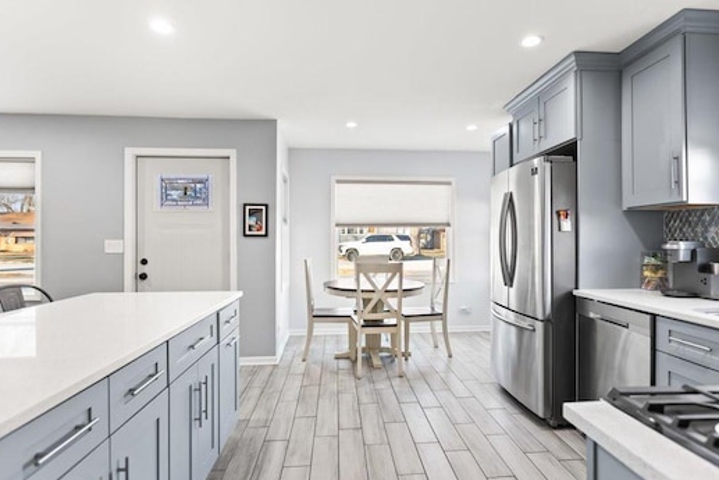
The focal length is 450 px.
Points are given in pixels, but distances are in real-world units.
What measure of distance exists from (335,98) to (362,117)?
0.64m

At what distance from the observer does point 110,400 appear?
50.4 inches

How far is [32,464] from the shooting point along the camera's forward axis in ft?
3.14

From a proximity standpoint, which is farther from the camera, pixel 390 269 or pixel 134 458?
pixel 390 269

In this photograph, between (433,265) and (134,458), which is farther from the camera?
(433,265)

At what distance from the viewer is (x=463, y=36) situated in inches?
104

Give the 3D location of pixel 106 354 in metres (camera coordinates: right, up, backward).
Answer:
(-0.75, -0.34, -1.35)

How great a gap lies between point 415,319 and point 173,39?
3.07 m

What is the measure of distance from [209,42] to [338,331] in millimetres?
3970

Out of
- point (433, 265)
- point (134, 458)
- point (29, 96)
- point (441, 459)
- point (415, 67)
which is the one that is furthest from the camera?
point (433, 265)

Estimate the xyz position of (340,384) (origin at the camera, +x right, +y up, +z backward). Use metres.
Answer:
(-0.16, -1.22, -3.80)

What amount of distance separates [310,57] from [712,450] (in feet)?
9.55

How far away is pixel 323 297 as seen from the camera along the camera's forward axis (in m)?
5.88

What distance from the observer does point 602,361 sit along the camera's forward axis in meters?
2.58

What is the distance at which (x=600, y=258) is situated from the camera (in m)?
2.85

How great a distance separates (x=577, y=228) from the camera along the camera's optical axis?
285cm

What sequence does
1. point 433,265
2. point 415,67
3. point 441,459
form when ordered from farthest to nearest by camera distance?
point 433,265
point 415,67
point 441,459

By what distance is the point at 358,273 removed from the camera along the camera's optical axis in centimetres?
399

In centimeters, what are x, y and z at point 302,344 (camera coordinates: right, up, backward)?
(-67, -123, -535)

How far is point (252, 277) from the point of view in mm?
4510

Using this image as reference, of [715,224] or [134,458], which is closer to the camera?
[134,458]

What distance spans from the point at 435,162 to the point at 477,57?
9.86ft

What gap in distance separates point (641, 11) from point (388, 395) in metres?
3.01
